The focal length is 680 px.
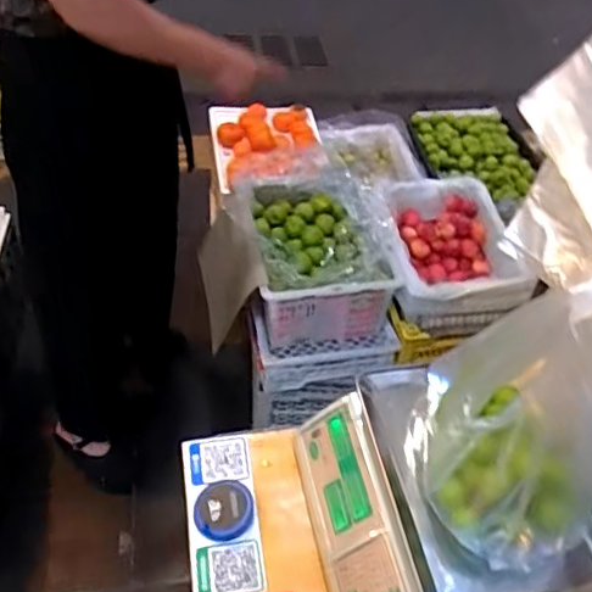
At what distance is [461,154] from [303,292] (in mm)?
920

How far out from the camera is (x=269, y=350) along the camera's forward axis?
143.3cm

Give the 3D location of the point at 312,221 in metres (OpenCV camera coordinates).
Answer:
(0.036, -0.163, 1.472)

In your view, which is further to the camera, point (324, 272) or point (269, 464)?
point (324, 272)

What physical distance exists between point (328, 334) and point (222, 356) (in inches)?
24.73

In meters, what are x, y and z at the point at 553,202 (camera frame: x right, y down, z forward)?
(0.282, -0.102, 0.733)

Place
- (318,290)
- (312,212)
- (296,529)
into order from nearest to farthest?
(296,529) < (318,290) < (312,212)

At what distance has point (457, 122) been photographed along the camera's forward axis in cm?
203.0

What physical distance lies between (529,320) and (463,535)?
29.3 centimetres

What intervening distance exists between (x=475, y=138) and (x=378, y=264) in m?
0.855

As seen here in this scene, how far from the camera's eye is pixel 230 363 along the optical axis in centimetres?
196.3

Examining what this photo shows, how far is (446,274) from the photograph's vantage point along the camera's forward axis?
153.3 centimetres

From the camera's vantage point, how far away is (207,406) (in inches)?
78.74

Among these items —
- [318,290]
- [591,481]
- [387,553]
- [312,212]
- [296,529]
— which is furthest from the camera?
[312,212]

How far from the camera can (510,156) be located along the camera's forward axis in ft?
6.348

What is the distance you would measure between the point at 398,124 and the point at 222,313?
0.919 metres

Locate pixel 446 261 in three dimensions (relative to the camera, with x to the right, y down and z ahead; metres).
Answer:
(0.341, -0.079, 1.530)

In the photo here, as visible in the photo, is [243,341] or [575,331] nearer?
[575,331]

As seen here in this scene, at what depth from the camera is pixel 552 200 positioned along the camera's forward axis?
28.94 inches

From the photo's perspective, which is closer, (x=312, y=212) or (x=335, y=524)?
(x=335, y=524)

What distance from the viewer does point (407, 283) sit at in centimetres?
134.2

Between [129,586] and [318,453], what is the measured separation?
762mm

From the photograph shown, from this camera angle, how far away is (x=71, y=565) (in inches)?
57.77
